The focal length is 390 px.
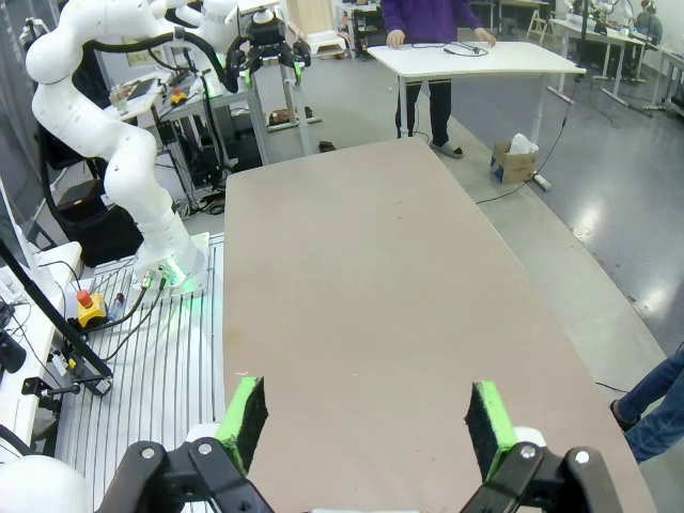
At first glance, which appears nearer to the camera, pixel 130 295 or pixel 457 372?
pixel 457 372

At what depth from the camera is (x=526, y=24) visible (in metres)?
5.527

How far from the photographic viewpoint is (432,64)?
1708 mm

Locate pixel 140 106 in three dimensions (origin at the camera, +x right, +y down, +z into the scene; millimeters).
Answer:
(-1326, -1064, 2104)

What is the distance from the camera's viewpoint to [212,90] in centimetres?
211.4

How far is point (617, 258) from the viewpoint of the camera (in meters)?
1.862

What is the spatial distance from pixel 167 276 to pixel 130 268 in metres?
0.208

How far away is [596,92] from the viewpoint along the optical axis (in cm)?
374.1

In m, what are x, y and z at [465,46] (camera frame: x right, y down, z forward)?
(0.751, -1.361, 1.983)

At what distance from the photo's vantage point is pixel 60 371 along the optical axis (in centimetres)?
69.9

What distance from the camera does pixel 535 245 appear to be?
2.006 metres

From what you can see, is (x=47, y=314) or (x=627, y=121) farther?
(x=627, y=121)

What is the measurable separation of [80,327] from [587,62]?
20.865ft

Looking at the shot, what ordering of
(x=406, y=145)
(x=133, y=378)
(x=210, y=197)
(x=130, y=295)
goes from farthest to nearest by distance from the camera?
(x=210, y=197)
(x=406, y=145)
(x=130, y=295)
(x=133, y=378)

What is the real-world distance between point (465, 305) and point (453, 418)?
0.726 feet

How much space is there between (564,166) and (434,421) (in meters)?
2.782

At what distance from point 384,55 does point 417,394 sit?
1927mm

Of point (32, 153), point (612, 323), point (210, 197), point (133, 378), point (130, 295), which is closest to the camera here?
point (133, 378)

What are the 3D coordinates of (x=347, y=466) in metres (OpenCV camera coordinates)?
(0.007, 0.282, 0.494)

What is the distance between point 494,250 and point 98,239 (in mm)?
2441

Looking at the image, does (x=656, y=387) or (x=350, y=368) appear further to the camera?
(x=656, y=387)

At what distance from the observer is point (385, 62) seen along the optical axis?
5.865ft

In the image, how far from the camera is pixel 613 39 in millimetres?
2909
